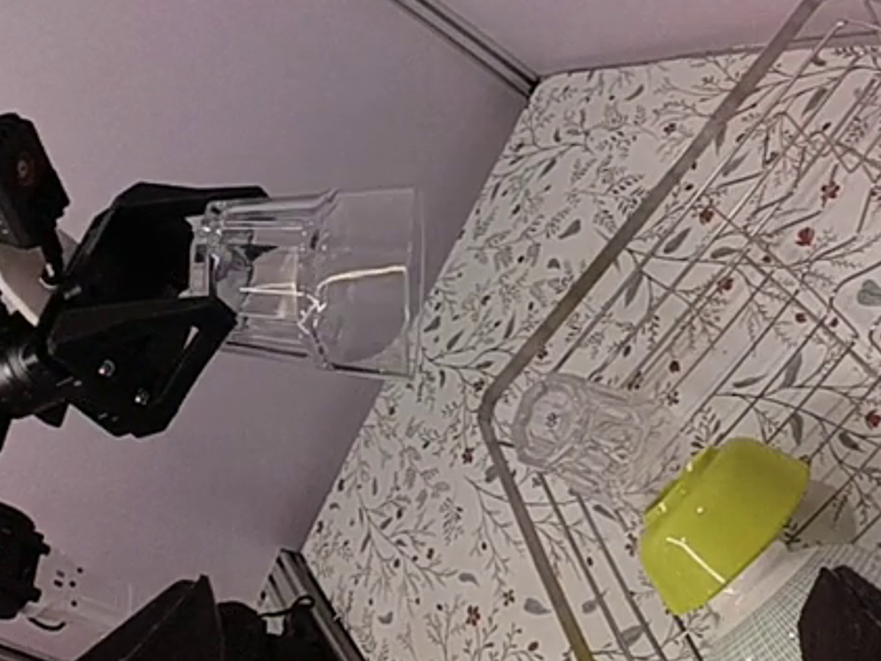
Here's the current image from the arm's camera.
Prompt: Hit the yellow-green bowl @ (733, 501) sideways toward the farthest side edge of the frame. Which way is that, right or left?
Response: left

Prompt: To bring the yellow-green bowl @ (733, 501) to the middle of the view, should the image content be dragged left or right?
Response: left

